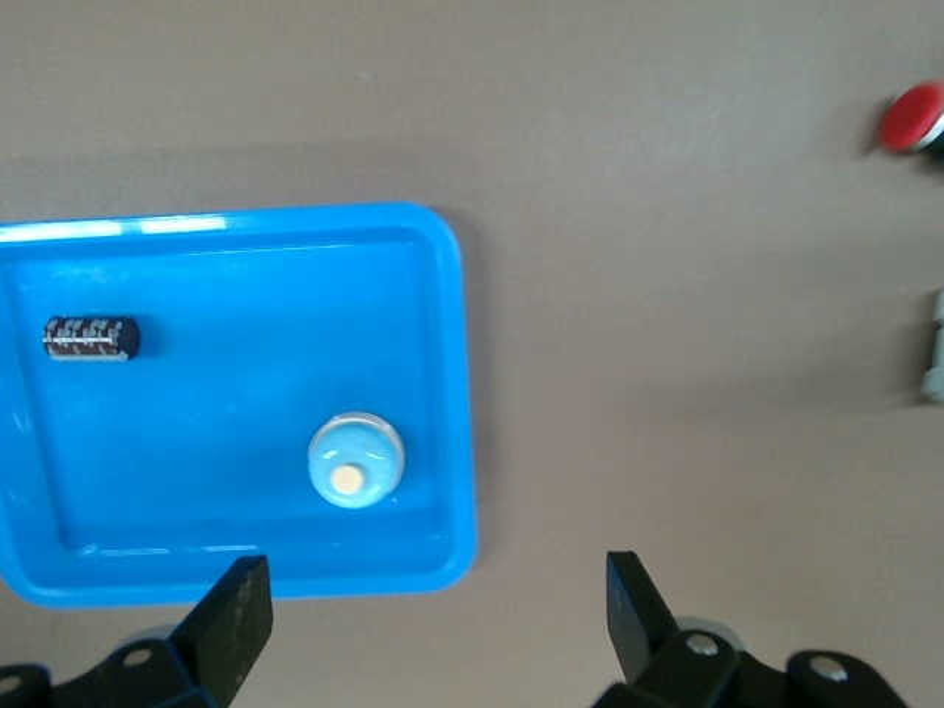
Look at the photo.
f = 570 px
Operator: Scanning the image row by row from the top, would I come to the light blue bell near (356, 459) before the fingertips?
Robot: Yes.
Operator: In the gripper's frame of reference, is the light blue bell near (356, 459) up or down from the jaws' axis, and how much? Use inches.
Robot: 1.2 inches down.
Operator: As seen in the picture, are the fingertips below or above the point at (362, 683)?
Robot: Above.
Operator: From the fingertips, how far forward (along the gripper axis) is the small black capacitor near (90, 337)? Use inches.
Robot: 7.9 inches.
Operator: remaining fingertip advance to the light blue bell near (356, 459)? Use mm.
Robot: 201 millimeters.
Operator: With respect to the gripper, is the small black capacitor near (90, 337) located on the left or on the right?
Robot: Left.
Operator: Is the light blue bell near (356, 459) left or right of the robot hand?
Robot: Left.
